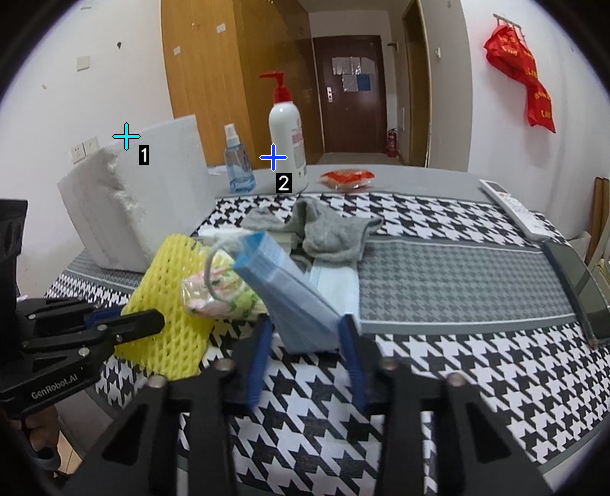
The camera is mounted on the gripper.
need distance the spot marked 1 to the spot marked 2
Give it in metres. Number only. 1.535
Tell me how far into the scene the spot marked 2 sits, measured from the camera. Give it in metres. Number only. 1.560
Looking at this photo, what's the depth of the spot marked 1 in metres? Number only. 0.154
